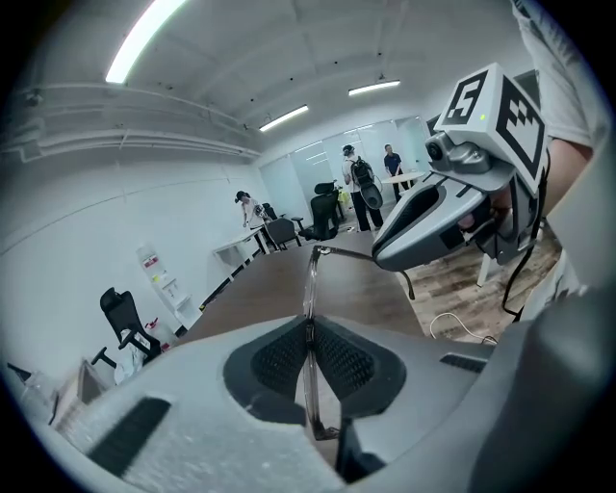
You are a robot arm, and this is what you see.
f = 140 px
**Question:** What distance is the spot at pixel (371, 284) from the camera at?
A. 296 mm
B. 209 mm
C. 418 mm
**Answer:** C. 418 mm

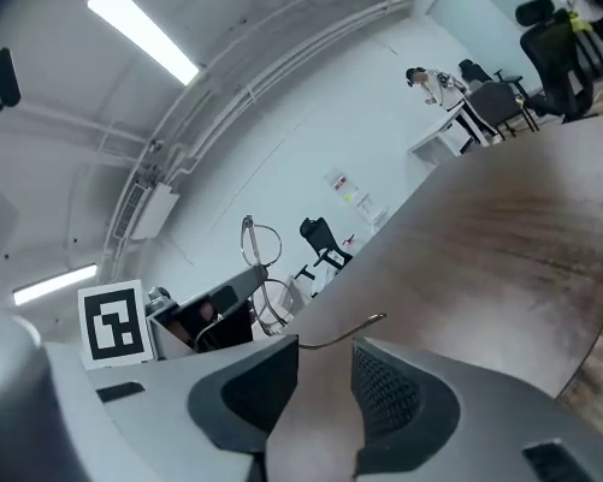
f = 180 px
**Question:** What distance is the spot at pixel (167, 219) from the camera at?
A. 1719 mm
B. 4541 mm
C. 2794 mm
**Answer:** C. 2794 mm

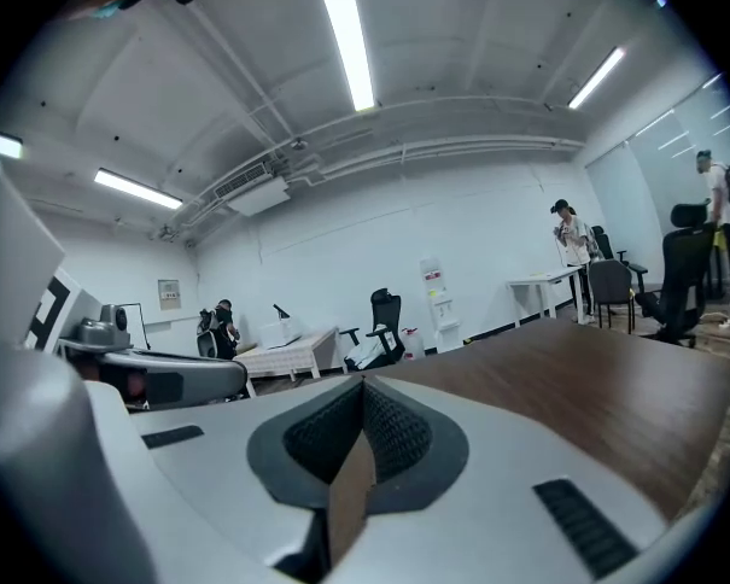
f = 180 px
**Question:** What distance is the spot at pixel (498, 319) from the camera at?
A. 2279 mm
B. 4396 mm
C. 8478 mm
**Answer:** A. 2279 mm

